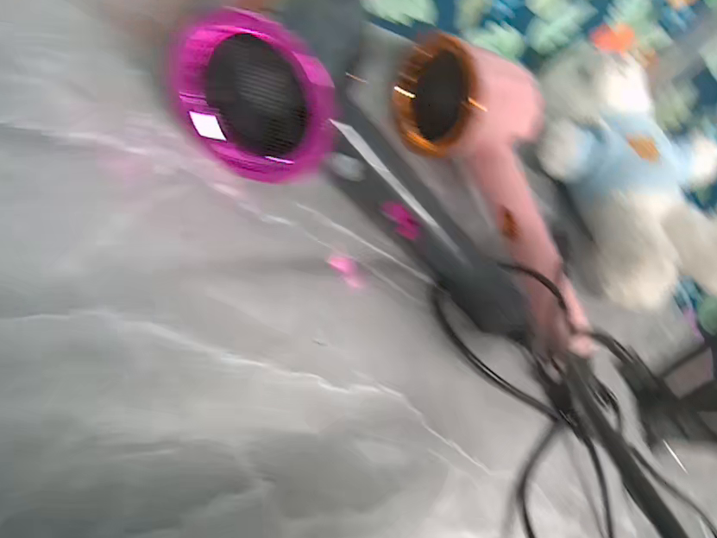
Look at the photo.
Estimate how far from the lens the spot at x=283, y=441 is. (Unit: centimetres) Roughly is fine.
approximately 25 centimetres
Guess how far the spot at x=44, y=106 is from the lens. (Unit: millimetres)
approximately 275 millimetres
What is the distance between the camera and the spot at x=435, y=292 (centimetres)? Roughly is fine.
approximately 37 centimetres
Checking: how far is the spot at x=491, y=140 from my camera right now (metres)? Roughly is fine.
approximately 0.43 metres
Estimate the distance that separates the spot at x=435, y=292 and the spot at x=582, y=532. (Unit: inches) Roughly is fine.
approximately 7 inches
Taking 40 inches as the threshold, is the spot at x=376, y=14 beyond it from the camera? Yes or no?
no
